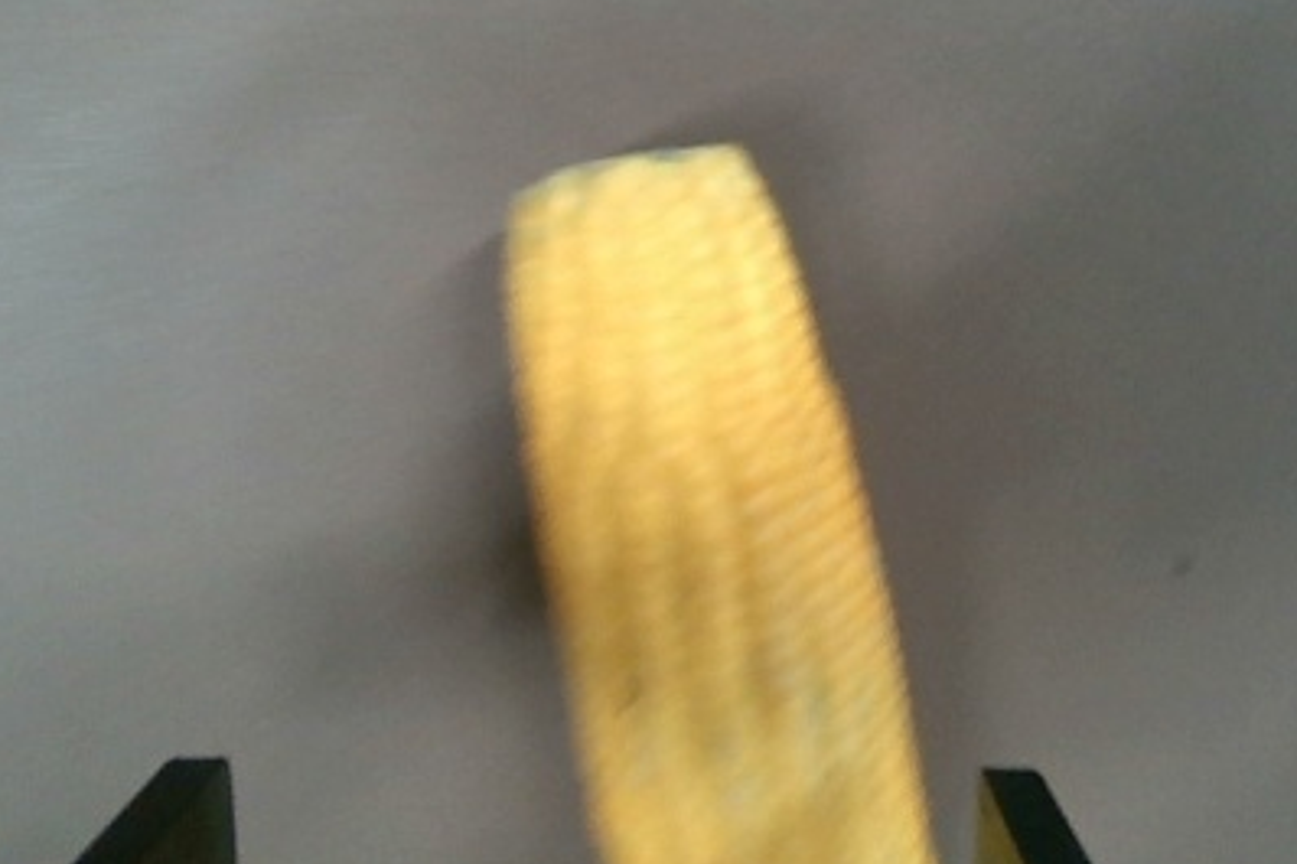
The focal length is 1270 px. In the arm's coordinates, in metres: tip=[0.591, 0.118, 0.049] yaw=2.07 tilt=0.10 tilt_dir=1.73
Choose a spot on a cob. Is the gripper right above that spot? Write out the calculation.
Cob: pixel (725, 663)
Spot straight below the gripper: (610, 737)
Error right in the image ~ 0.017 m
Error up in the image ~ 0.011 m
Image right, in the arm's axes = (cos(yaw), sin(yaw)) = (cos(2.07), sin(2.07)) = (-0.479, 0.878)
Image up, in the arm's axes = (-sin(yaw), cos(yaw)) = (-0.878, -0.479)
Move = error right * image right + error up * image up = 0.017 * (-0.479, 0.878) + 0.011 * (-0.878, -0.479) = (-0.018, 0.010) m
Target = tip + move = (0.591, 0.118) + (-0.018, 0.010) = (0.573, 0.128) m
Length of the move = sqrt((-0.018)**2 + 0.010**2) = 0.021 m
Lined up (within 0.02 m)? 0.021 >= 0.02, so no
